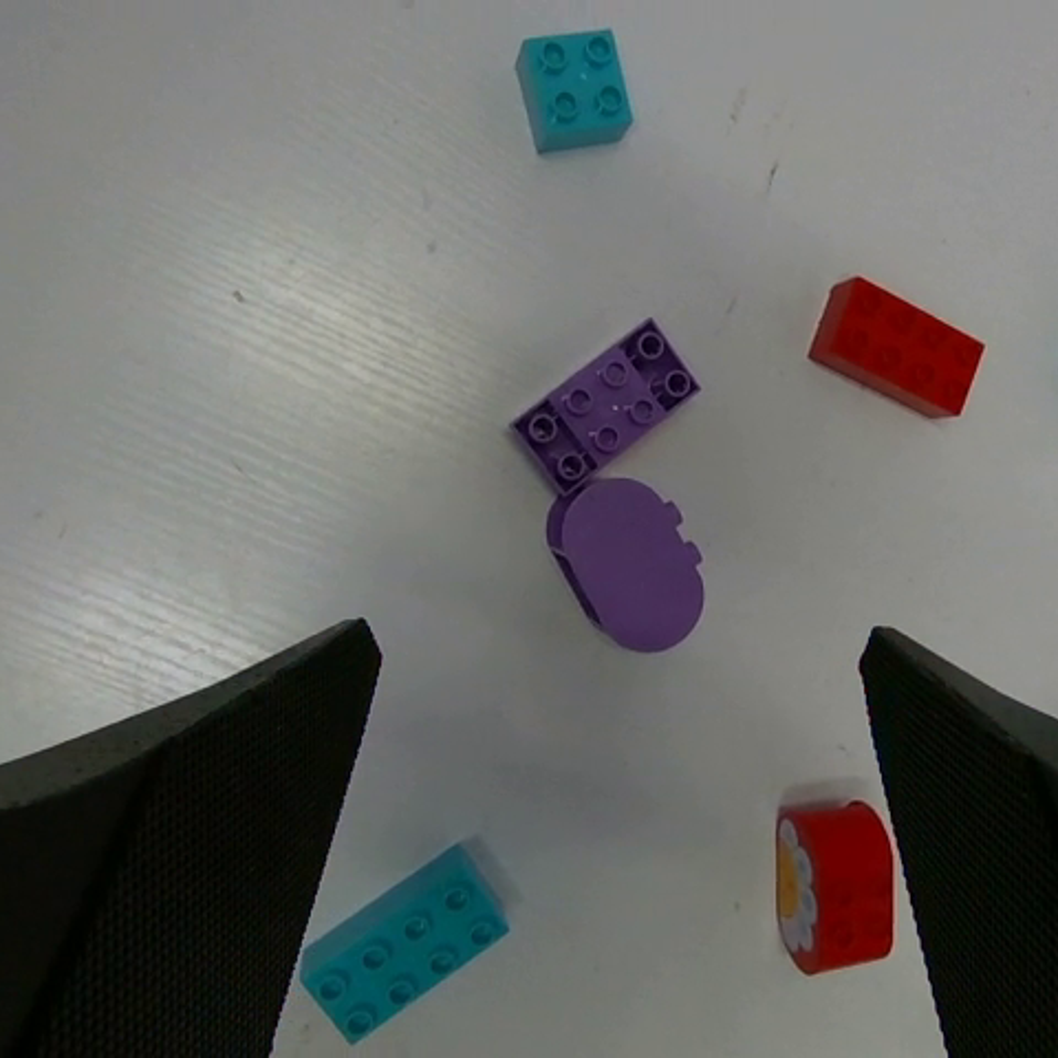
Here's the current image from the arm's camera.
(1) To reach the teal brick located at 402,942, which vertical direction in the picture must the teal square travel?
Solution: down
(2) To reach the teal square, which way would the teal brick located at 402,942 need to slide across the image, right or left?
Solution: right
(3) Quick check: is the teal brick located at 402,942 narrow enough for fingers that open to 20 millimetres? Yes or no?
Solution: no
